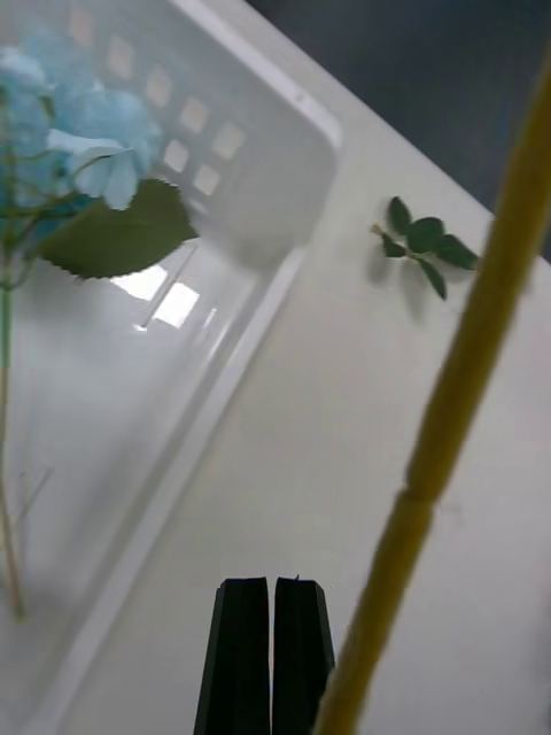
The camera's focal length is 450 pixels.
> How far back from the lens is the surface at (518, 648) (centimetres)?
40.1 centimeters
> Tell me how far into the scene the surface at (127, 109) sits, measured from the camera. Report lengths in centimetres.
21.4 centimeters
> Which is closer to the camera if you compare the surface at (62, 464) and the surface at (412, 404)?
the surface at (62, 464)
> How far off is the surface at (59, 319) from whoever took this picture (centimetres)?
28.3 centimeters
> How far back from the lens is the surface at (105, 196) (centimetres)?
22.3 centimeters
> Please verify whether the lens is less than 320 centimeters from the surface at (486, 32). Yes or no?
yes
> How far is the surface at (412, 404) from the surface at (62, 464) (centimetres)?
28.5 centimeters
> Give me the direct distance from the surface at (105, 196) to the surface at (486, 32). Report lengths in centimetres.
230.1 centimeters
